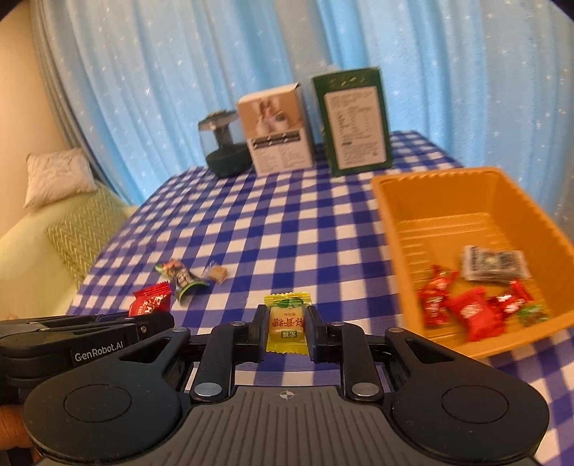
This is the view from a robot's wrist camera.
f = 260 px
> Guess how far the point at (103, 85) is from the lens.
Close to 88.6 cm.
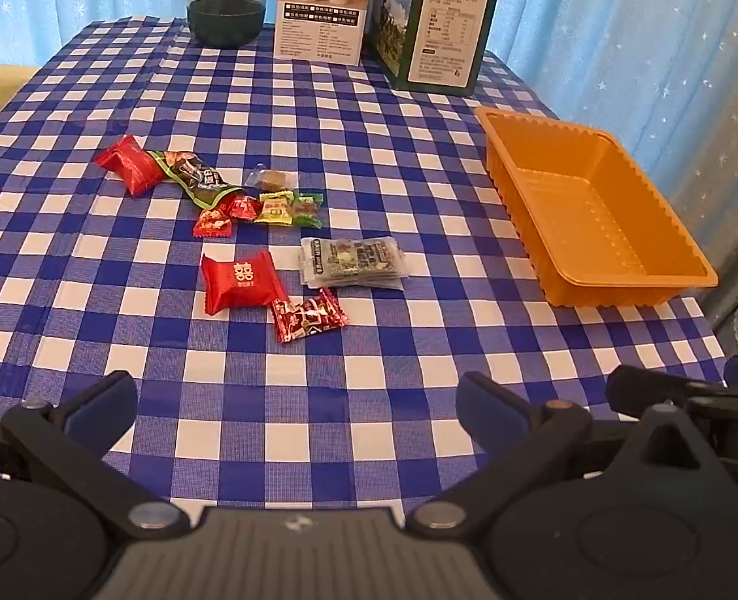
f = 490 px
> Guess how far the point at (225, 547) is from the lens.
Close to 5.5 cm.
